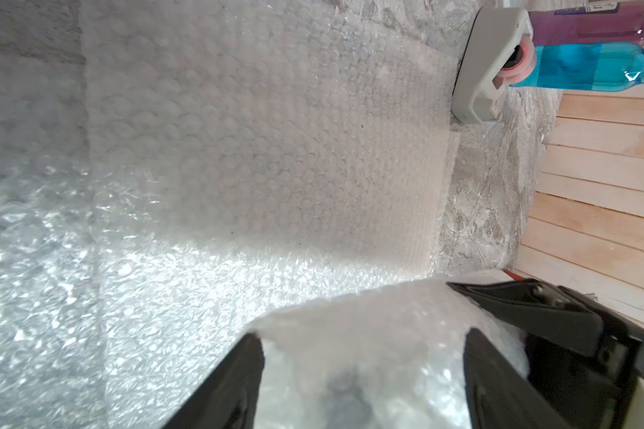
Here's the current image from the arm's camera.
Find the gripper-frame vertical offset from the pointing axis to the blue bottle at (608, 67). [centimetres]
up 3.2 centimetres
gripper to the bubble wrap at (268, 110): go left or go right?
left
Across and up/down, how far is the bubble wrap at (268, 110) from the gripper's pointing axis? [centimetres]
left 5.7 centimetres, up 3.6 centimetres
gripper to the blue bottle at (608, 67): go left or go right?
right
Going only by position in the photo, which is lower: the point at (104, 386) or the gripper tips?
the point at (104, 386)
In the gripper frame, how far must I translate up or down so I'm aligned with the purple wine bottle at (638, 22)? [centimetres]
up 7.5 centimetres
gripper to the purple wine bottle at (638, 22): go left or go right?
right
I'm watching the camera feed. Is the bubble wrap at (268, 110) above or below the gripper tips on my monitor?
above
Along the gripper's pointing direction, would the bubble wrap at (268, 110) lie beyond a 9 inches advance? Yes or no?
no
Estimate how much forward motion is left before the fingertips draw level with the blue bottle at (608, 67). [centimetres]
roughly 29.8 centimetres
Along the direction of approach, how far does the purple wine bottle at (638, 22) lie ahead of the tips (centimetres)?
roughly 31.2 centimetres
